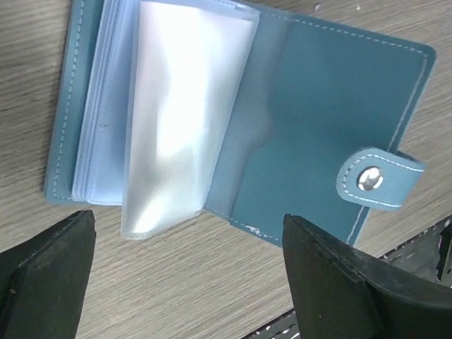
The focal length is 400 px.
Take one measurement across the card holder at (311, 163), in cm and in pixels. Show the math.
Actual size ≈ 14.7 cm
Opposite edges: (62, 78), (415, 181)
Size in pixels = √((415 − 62)² + (181 − 78)²) = 368 px
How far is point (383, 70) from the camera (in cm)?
16.0
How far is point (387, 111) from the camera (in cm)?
16.1
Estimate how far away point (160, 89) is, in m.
0.158
